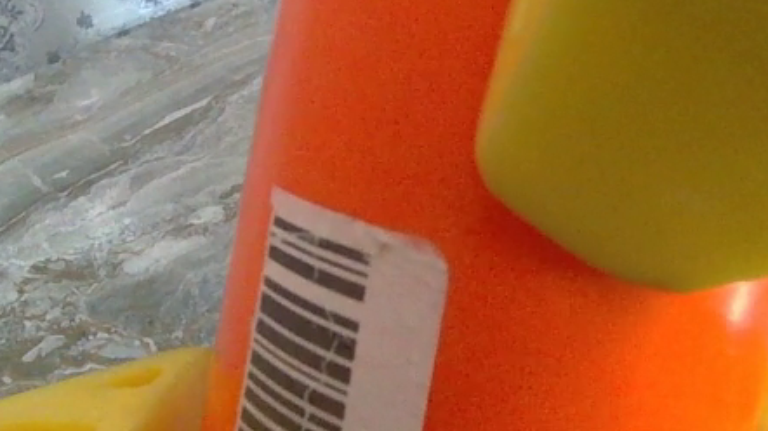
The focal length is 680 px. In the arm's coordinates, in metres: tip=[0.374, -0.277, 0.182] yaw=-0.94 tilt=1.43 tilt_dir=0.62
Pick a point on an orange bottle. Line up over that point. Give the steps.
Orange bottle: pixel (438, 146)
Where the gripper would land: (438, 386)
Error right in the picture ≈ -0.003 m
Error up in the picture ≈ -0.020 m (measured in the arm's xy plane; from this camera angle, the point appears above the landing spot)
Picture right, in the arm's axes = (cos(yaw), sin(yaw)) = (cos(-0.94), sin(-0.94)) = (0.590, -0.808)
Picture up, in the arm's axes = (-sin(yaw), cos(yaw)) = (0.808, 0.590)
Move = error right × picture right + error up × picture up = -0.003 × (0.590, -0.808) + (-0.020) × (0.808, 0.590) = (-0.018, -0.009) m
Target = tip + move = (0.374, -0.277) + (-0.018, -0.009) = (0.356, -0.286) m
Length of the move = √((-0.018)² + (-0.009)²) = 0.02012 m
Lined up to begin with (within 0.02 m)? 0.02012 ≥ 0.02, so no
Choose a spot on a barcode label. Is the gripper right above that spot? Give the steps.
Barcode label: pixel (325, 390)
Where the gripper would land: (438, 386)
Error right in the picture ≈ -0.010 m
Error up in the picture ≈ -0.026 m
Picture right, in the arm's axes = (cos(yaw), sin(yaw)) = (cos(-0.94), sin(-0.94)) = (0.590, -0.808)
Picture up, in the arm's axes = (-sin(yaw), cos(yaw)) = (0.808, 0.590)
Move = error right × picture right + error up × picture up = -0.010 × (0.590, -0.808) + (-0.026) × (0.808, 0.590) = (-0.027, -0.007) m
Target = tip + move = (0.374, -0.277) + (-0.027, -0.007) = (0.347, -0.284) m
Length of the move = √((-0.027)² + (-0.007)²) = 0.028 m
Lined up (within 0.02 m)? 0.028 ≥ 0.02, so no
